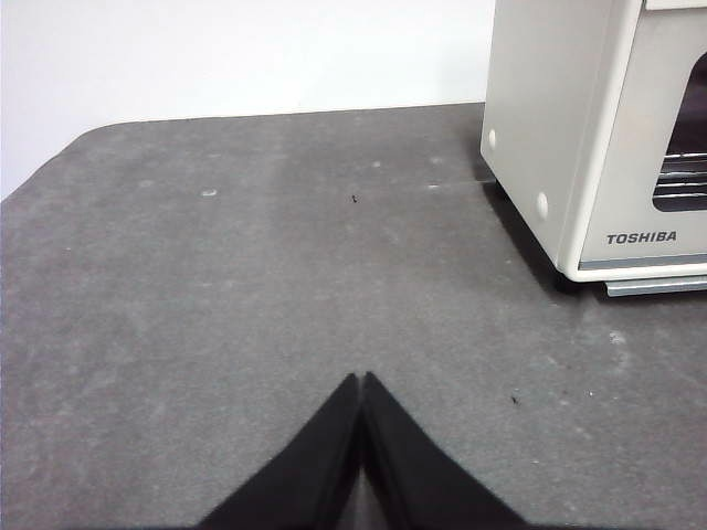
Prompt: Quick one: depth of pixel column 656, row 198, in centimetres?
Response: Looks like 28.4 cm.

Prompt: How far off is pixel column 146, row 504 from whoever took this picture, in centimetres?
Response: Around 22.4 cm.

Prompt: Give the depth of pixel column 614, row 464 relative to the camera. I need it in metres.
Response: The camera is 0.231 m from pixel column 614, row 464.

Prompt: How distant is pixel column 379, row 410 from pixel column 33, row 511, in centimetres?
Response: Straight line: 21.0 cm.

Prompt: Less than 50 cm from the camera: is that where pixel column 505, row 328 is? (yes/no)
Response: yes

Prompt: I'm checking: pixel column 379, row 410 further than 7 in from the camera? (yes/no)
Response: no

